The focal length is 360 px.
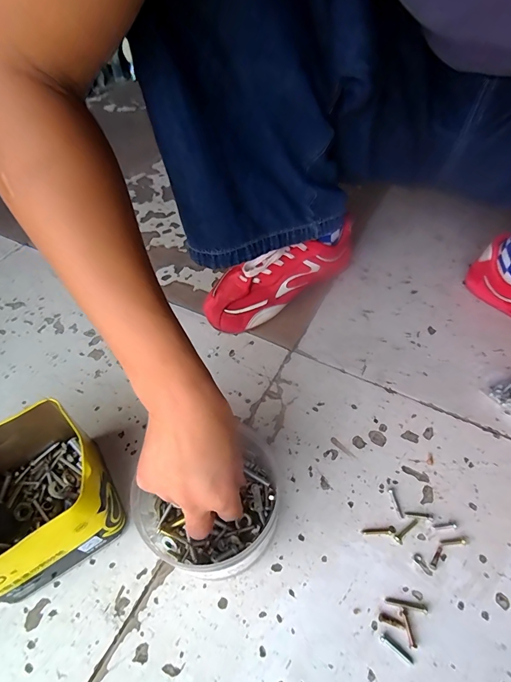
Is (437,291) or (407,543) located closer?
(407,543)

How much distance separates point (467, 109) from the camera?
34.6 cm

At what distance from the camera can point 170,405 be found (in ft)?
0.81

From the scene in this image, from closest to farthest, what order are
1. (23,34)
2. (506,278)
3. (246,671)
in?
(23,34) < (246,671) < (506,278)

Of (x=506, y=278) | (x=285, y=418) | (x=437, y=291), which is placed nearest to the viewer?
(x=285, y=418)

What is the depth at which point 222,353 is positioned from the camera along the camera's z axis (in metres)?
0.46

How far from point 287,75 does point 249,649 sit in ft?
1.45

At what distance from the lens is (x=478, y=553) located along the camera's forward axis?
1.002 ft

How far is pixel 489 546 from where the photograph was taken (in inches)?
12.19

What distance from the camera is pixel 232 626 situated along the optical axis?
0.28 m

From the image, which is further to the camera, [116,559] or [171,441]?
[116,559]

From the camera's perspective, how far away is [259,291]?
0.46 metres

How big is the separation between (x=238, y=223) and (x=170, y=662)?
37.3 cm

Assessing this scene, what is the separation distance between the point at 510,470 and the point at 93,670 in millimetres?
409

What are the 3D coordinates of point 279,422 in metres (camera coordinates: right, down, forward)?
(0.027, 0.091, 0.391)

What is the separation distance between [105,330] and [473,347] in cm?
43.3

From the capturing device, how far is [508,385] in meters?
0.40

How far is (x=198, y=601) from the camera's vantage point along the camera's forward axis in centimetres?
28.7

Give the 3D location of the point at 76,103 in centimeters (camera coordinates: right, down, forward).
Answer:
(-10.9, -14.3, 22.2)

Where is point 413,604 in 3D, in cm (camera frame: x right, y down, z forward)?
(12.9, 21.5, 28.2)

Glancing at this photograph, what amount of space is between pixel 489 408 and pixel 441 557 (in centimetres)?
17.6

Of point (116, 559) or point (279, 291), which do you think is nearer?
point (116, 559)

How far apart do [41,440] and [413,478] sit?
37.0 cm
